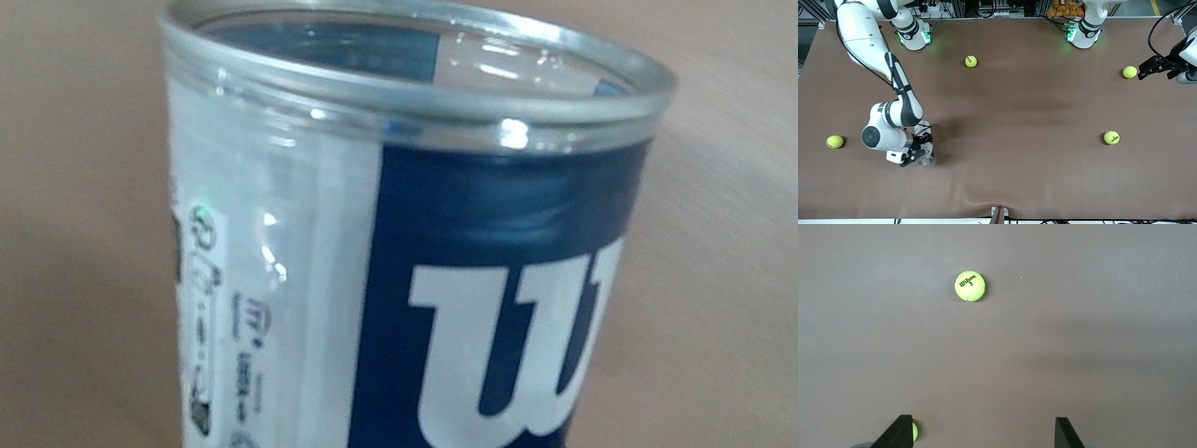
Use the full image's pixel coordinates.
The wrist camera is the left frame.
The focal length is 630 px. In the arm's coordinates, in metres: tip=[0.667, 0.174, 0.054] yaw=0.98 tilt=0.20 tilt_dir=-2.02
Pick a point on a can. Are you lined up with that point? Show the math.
Can: at (417, 331)
Spot straight below the gripper: (416, 343)
Gap right in the image ≈ 0.023 m
Gap up in the image ≈ 0.049 m
Image right, in the arm's axes = (cos(yaw), sin(yaw)) = (cos(0.98), sin(0.98)) = (0.557, 0.830)
Image up, in the arm's axes = (-sin(yaw), cos(yaw)) = (-0.830, 0.557)
Move = gap right * image right + gap up * image up = 0.023 * (0.557, 0.830) + 0.049 * (-0.830, 0.557) = (-0.028, 0.046) m
New position = tip + move = (0.667, 0.174) + (-0.028, 0.046) = (0.639, 0.220) m
Length of the move = sqrt((-0.028)^2 + 0.046^2) = 0.054 m
Lined up (within 0.02 m)? 0.054 >= 0.02, so no
